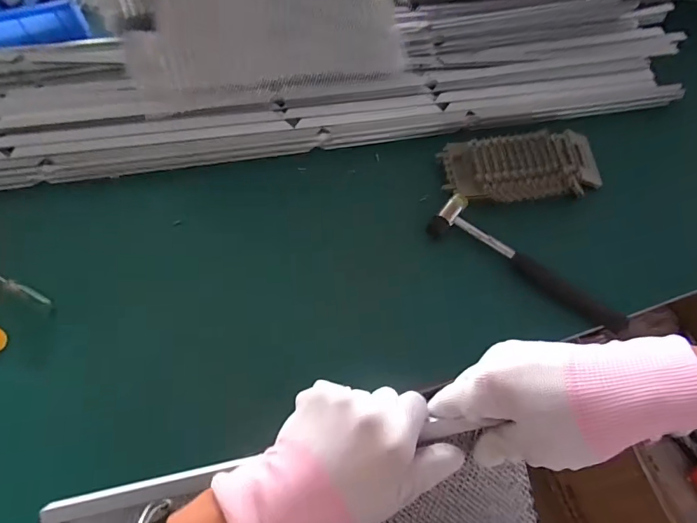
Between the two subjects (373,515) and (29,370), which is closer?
(373,515)

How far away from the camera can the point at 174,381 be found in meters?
0.572

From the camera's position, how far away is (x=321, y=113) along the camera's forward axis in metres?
0.556

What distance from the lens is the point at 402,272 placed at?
1.617 feet

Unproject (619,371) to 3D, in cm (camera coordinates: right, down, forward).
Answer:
(14.0, 5.6, 20.9)

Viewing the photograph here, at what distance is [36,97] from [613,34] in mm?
846

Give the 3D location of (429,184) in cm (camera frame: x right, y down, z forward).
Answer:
(10.3, -9.8, 52.8)

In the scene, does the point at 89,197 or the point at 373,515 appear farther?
the point at 89,197

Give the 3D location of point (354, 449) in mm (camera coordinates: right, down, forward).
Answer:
(4, 108, 240)

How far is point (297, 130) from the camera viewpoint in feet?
1.819

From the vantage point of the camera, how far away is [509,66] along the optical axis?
1.993 ft

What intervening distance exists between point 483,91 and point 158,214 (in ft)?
1.605

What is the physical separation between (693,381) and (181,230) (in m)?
0.576

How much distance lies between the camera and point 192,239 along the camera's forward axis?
59.8 cm

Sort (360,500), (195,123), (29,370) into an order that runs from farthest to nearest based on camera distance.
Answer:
(195,123) > (29,370) > (360,500)

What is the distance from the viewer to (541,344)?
25.0 centimetres

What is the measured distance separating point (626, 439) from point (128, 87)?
595 mm

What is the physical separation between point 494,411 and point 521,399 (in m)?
0.021

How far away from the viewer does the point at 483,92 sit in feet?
1.947

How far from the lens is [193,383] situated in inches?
22.96

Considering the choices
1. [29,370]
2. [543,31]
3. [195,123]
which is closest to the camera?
[29,370]

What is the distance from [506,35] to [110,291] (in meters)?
0.668

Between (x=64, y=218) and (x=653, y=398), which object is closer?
(x=653, y=398)
